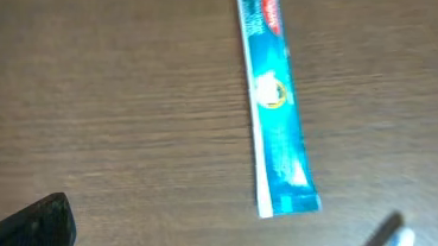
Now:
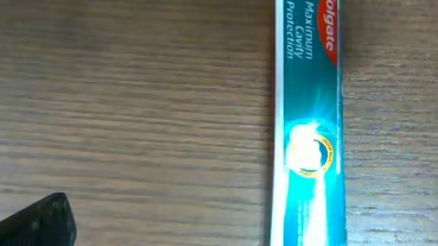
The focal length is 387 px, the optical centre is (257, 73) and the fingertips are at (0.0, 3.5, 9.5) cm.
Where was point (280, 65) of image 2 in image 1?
[246, 42]
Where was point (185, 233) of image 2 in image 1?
[200, 163]
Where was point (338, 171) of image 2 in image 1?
[292, 103]
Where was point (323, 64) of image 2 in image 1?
[270, 36]
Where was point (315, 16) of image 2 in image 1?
[260, 7]
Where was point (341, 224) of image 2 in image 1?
[299, 139]
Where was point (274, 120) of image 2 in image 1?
[248, 77]
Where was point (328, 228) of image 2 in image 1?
[290, 142]
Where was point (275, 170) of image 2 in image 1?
[252, 108]
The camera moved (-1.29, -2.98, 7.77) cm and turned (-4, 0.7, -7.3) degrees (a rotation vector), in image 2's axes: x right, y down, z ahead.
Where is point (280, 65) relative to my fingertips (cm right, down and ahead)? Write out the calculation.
Match in image 1: (246, 42)
Lens distortion: small
With the camera's turn undone = (246, 42) rotated by (4, -0.7, 7.3) degrees = (247, 13)
Parallax in y = 13 - 65 = -52 px
Pixels from centre = 13 - 73 = -60 px
Depth = (focal length * move down - pixels from centre * move ahead) / parallax = (387 * (-2.98) - (-60) * 7.77) / (-52) = (-1153.26 - (-466.2)) / (-52) = -687.06 / (-52) = 13.2 cm
Right of the camera = (x - centre x) * depth / focal length = (280 - 257) * 13.2 / 387 = 0.8 cm
Down from the camera = (y - centre y) * depth / focal length = (65 - 73) * 13.2 / 387 = -0.3 cm
From the fingertips = (right, down, depth) - fingertips = (0.8, -0.3, 13.2) - (0.0, 3.5, 9.5) = (0.8, -3.8, 3.7) cm
Is that point where the fingertips would close? no
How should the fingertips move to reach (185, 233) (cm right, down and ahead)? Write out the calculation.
Match in image 1: (200, 163)
Lens distortion: small
With the camera's turn undone = (200, 163) rotated by (4, -0.7, 7.3) degrees = (187, 127)
Parallax in y = 127 - 233 = -106 px
Pixels from centre = 127 - 73 = 54 px
Depth = (focal length * move down - pixels from centre * move ahead) / parallax = (387 * (-2.98) - 54 * 7.77) / (-106) = (-1153.26 - 419.58) / (-106) = -1572.84 / (-106) = 14.8 cm
Right of the camera = (x - centre x) * depth / focal length = (185 - 257) * 14.8 / 387 = -2.8 cm
Down from the camera = (y - centre y) * depth / focal length = (233 - 73) * 14.8 / 387 = 6.1 cm
From the fingertips = (right, down, depth) - fingertips = (-2.8, 6.1, 14.8) - (0.0, 3.5, 9.5) = (-2.8, 2.6, 5.3) cm
Is that point where the fingertips would close? no
